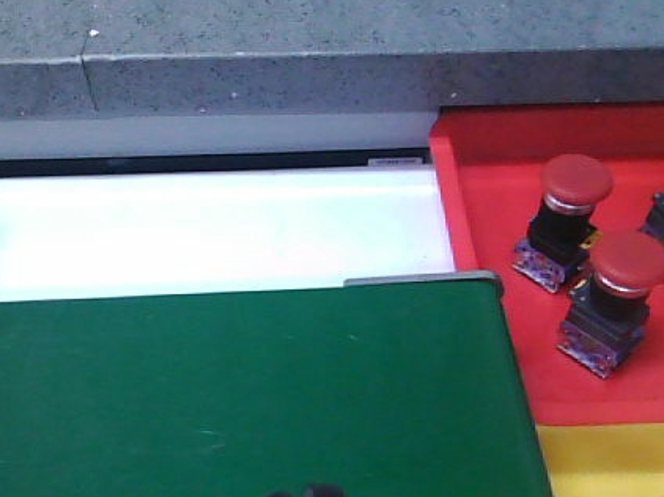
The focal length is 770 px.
Which side border of the image, right or left, has less space between it and the red cap @ (578, 180)?
Right.
To get the red cap @ (578, 180) centred in the shot as soon as possible, should the camera turn right or left?
Right.
Would shoving the red button @ (631, 261) leftward bring it closer to the middle of the picture?
Yes.
